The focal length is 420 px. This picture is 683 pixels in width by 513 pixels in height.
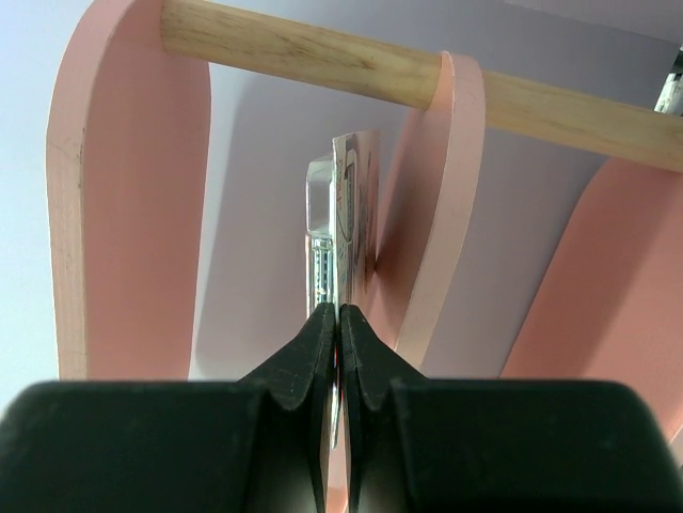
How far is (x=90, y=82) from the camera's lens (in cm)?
17.4

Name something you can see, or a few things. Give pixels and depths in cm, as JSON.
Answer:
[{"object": "blister card razor pack", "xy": [342, 203], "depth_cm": 14.9}, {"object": "wooden post", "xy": [320, 53], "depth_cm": 22.5}]

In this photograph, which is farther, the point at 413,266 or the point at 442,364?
the point at 442,364

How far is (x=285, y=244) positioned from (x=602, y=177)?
0.274 meters

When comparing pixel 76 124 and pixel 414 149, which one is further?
pixel 414 149

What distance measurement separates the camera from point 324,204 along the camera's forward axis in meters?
0.149

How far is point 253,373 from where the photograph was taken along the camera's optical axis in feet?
0.279

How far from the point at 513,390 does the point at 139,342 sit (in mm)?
291

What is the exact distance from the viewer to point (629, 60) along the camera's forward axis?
338mm

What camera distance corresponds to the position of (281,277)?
0.407 m

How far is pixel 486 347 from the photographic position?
0.429m

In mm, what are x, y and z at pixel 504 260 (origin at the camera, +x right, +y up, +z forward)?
(155, -5, 394)

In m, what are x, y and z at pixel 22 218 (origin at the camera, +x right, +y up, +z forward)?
(-0.300, 0.035, 0.394)

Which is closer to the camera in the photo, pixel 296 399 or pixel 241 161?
pixel 296 399

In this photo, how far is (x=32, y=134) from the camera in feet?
1.202

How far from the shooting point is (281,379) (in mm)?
81

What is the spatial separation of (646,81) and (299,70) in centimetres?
30.1

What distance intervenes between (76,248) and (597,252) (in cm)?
34.8
